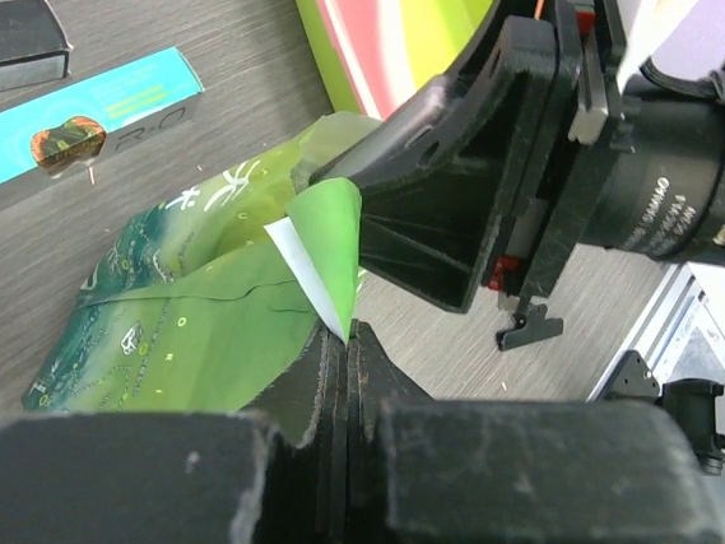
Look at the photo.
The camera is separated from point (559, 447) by 33 millimetres.
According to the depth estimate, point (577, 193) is 136 millimetres from the camera.
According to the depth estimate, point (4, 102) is 354 millimetres from the camera.
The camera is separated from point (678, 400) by 500 millimetres.
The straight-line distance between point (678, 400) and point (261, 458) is 578 millimetres.
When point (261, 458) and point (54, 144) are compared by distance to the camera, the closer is point (261, 458).
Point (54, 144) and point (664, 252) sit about 350 millimetres from each other.
